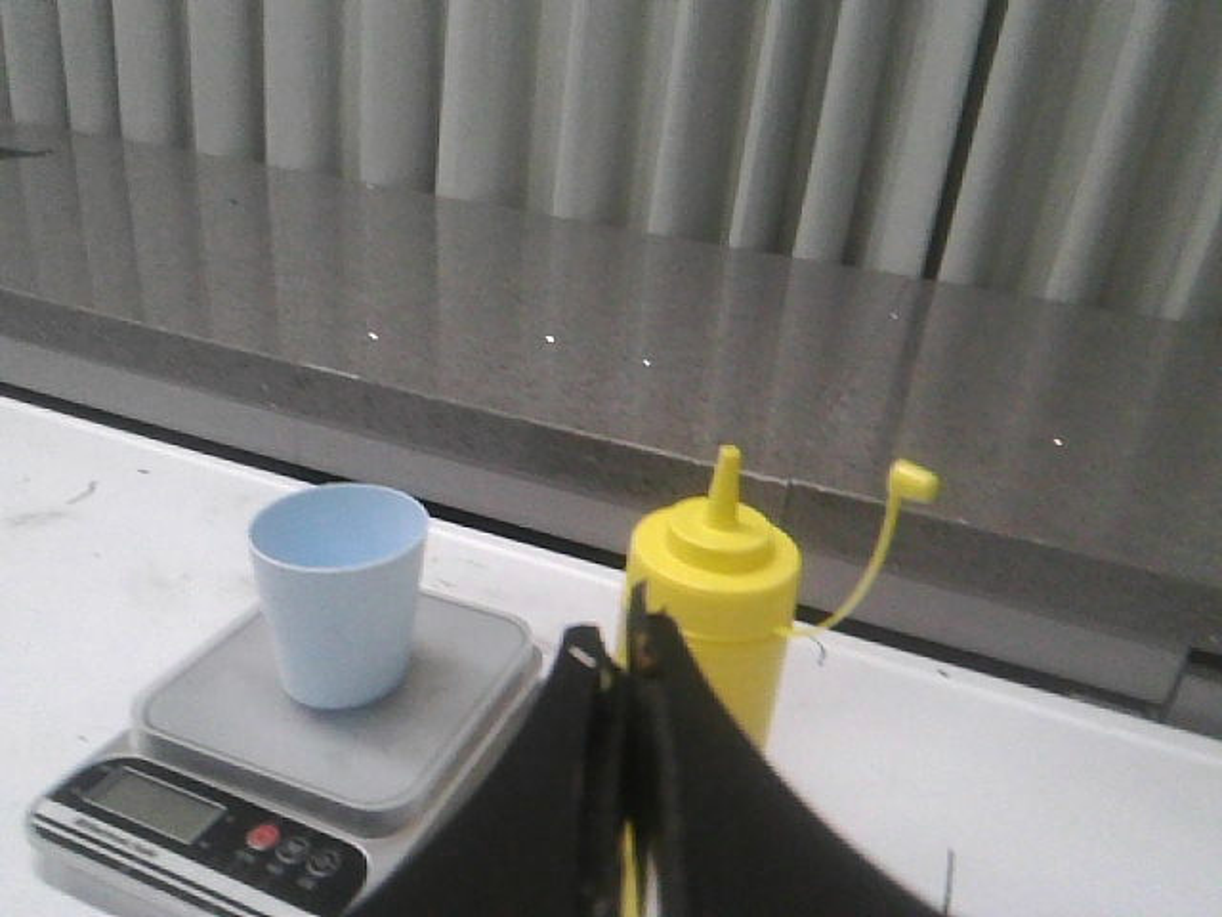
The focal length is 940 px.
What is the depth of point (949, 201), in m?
1.086
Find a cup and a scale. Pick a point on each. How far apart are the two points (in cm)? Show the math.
Cup: pixel (340, 589), depth ≈ 38.2 cm
Scale: pixel (289, 765), depth ≈ 39.5 cm
Gap in the image plane ≈ 7.9 cm
Depth gap = 39.5 - 38.2 = 1.3 cm
Total distance = √(gap in the image plane² + depth gap²) = √(7.9² + 1.3²) = 8.0 cm
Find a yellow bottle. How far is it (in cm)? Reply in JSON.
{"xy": [720, 608], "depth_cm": 31.2}
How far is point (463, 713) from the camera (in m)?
0.429
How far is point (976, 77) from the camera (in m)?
1.034
